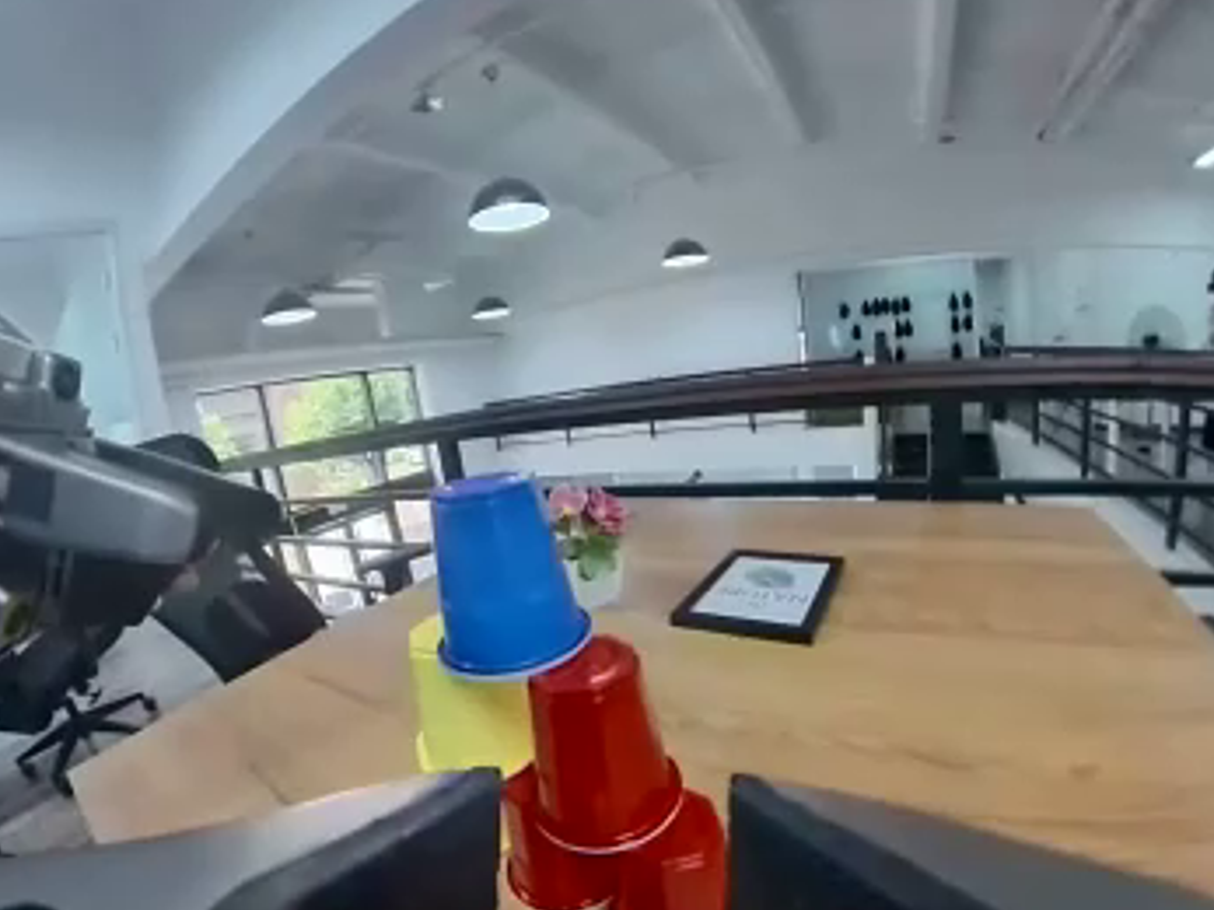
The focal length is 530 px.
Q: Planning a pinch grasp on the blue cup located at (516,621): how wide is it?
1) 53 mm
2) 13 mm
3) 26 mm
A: 1)
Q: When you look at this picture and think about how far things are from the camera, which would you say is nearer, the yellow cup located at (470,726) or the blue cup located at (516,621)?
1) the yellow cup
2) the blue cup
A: 2)
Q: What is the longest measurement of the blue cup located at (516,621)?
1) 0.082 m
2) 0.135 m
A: 1)
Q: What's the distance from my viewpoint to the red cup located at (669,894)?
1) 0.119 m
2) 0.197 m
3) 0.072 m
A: 2)
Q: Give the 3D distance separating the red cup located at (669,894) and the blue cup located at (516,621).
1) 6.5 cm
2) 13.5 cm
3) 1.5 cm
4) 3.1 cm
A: 2)
